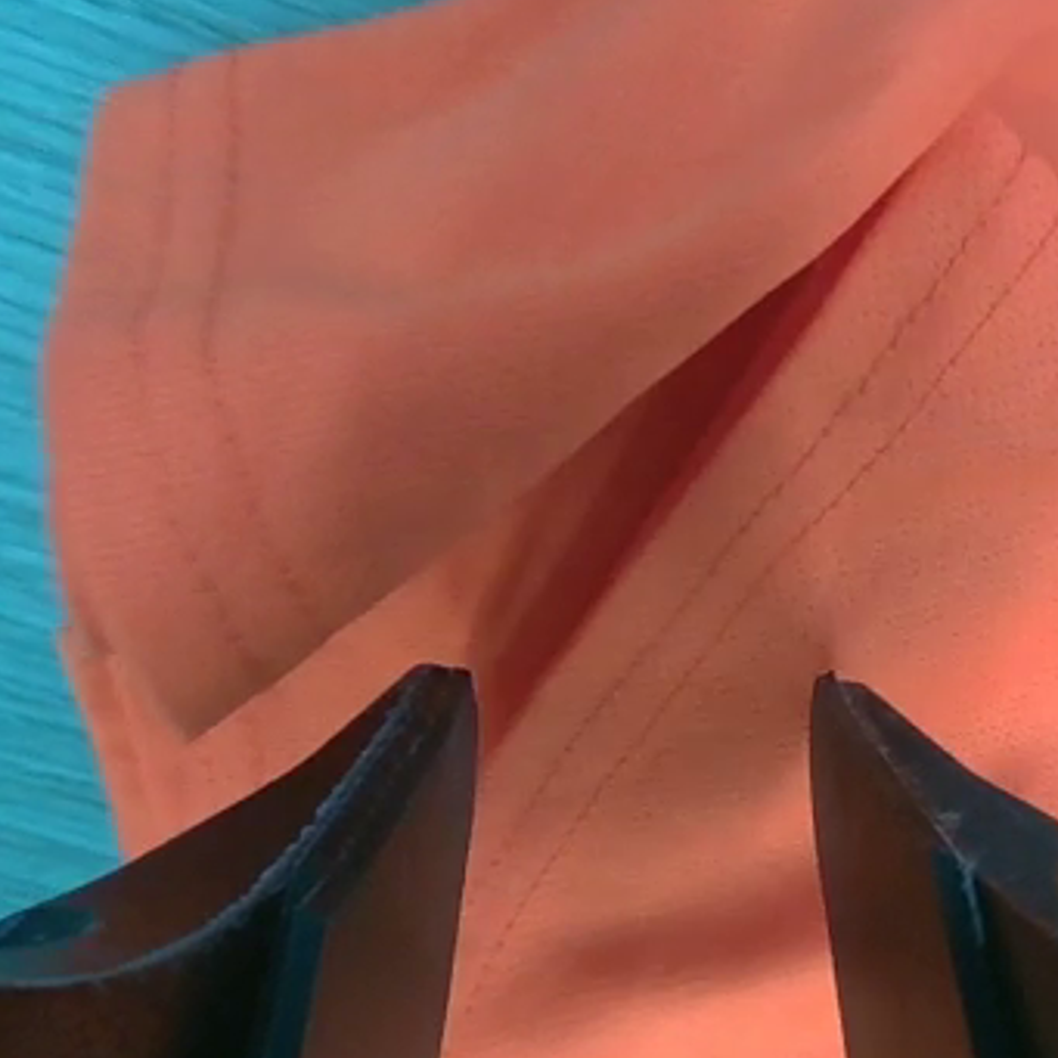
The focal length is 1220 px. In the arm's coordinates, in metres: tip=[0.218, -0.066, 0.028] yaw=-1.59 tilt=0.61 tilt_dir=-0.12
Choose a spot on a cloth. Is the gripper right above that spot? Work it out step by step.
Cloth: pixel (1040, 271)
Where the gripper would land: (639, 705)
Error right in the image: about 0.043 m
Error up in the image: about 0.052 m
Image right, in the arm's axes = (cos(yaw), sin(yaw)) = (cos(-1.59), sin(-1.59)) = (-0.019, -1.000)
Image up, in the arm's axes = (-sin(yaw), cos(yaw)) = (1.000, -0.019)
Move = error right * image right + error up * image up = 0.043 * (-0.019, -1.000) + 0.052 * (1.000, -0.019) = (0.051, -0.044) m
New position = tip + move = (0.218, -0.066) + (0.051, -0.044) = (0.269, -0.110) m
Length of the move = sqrt(0.051^2 + (-0.044)^2) = 0.067 m
Lined up (within 0.02 m)? 0.067 >= 0.02, so no
